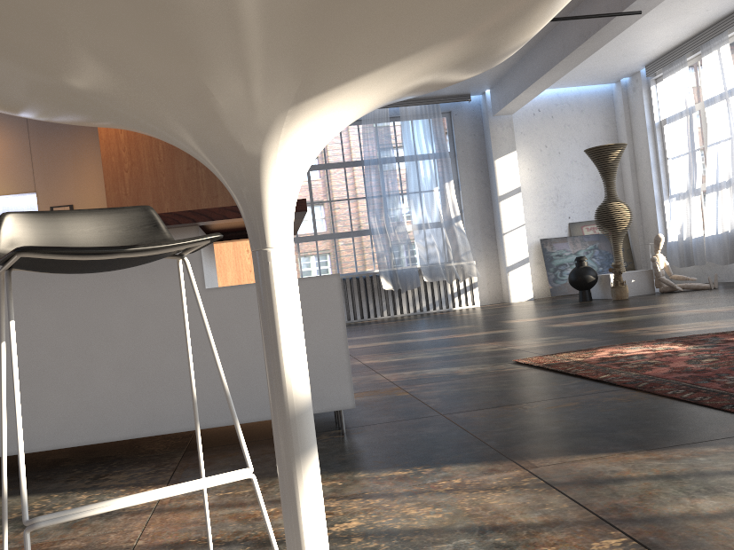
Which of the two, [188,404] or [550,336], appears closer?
[188,404]

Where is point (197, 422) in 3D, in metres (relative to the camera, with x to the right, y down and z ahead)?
(-0.38, 0.33, 1.75)

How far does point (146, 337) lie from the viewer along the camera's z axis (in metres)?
3.08

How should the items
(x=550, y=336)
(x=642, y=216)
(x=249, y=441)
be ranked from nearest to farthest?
(x=249, y=441)
(x=550, y=336)
(x=642, y=216)

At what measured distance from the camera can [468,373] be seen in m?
4.73

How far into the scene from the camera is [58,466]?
326cm

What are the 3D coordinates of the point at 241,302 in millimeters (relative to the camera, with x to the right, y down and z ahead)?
(-499, 108, 3135)

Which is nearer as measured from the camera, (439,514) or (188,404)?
(439,514)

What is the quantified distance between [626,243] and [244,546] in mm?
14477

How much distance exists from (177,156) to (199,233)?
2.23 meters

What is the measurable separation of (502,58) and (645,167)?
1453 cm

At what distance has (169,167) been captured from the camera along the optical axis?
5.18 m

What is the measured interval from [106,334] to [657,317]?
18.6ft

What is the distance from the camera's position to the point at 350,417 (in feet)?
11.9

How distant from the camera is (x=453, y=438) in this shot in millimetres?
2872

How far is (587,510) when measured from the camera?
6.08ft

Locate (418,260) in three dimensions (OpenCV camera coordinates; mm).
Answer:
(969, -274, 14825)

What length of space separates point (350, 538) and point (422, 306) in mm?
12678

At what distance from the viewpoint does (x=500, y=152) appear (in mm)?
14734

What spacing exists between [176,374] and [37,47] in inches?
96.6

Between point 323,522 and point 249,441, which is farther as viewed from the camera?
point 249,441

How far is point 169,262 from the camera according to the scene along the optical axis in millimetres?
3105

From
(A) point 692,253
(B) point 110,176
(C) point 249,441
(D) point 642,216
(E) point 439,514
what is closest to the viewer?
(E) point 439,514
